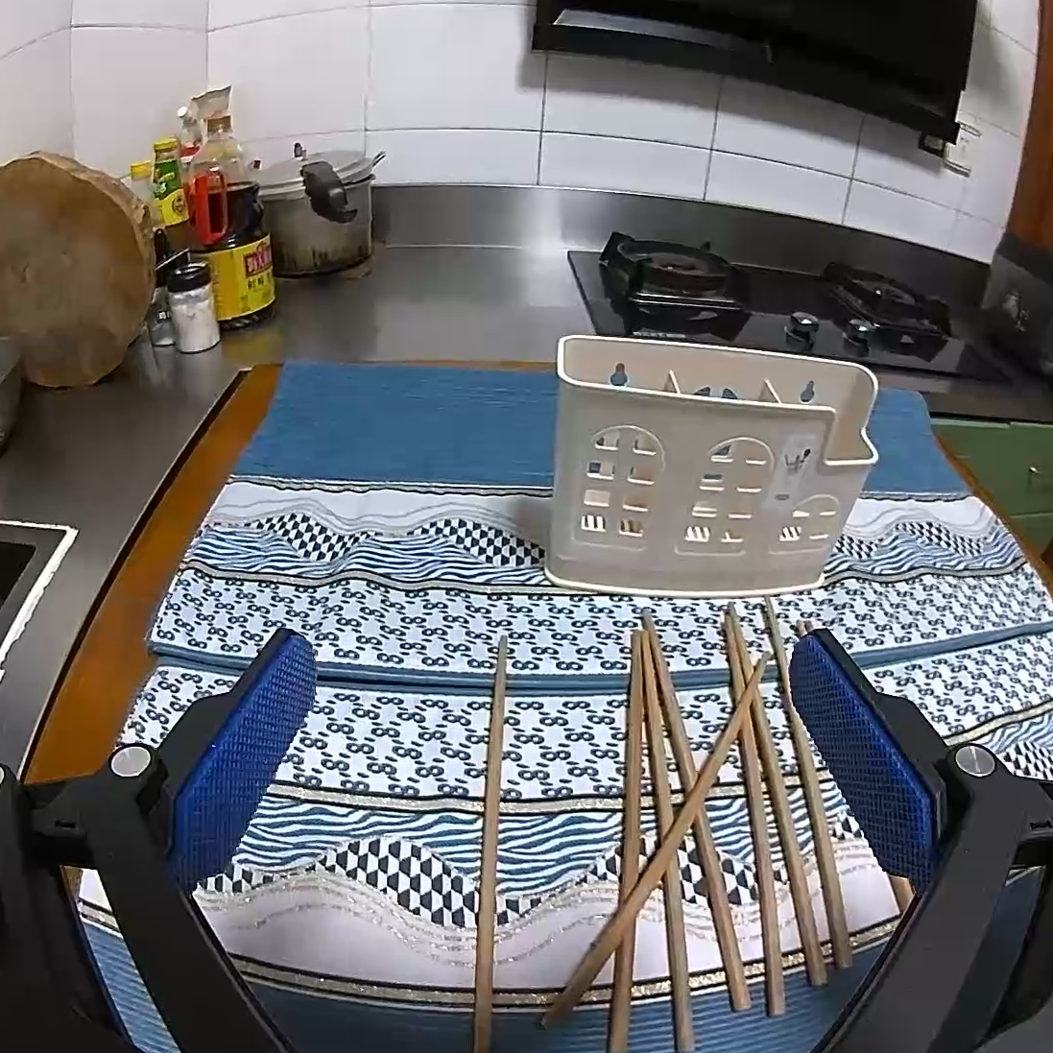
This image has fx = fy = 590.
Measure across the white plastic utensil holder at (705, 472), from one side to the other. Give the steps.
True size ≈ 15.7 cm
Edges: (701, 598), (721, 346)
Apparent size = sqrt((721 - 701)^2 + (598 - 346)^2) = 253 px
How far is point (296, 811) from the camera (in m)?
0.232
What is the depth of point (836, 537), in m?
0.349
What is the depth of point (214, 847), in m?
0.064
